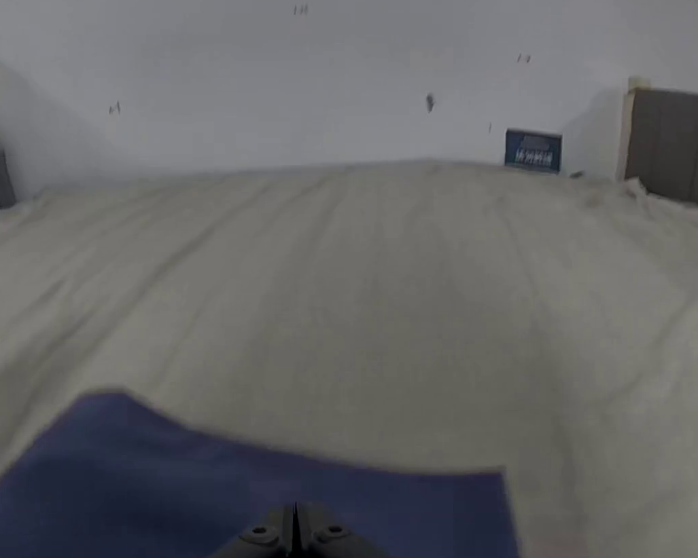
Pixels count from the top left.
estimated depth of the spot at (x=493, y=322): 29.6 cm.
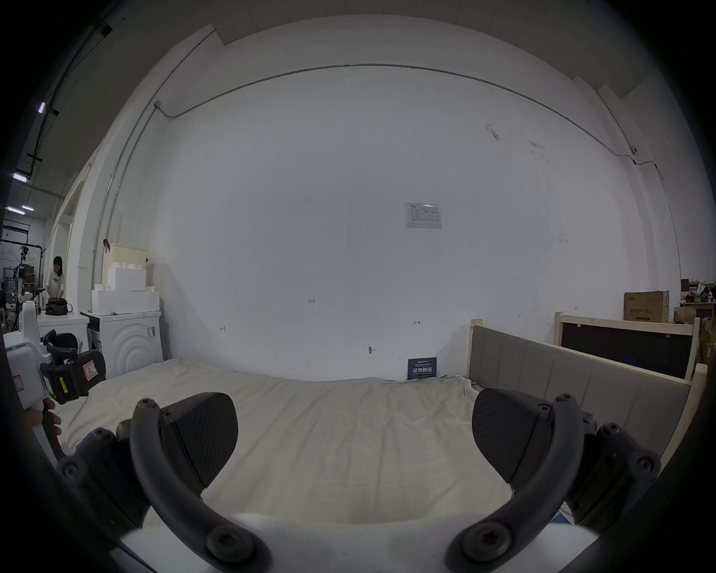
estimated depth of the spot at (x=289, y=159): 123.4 cm.
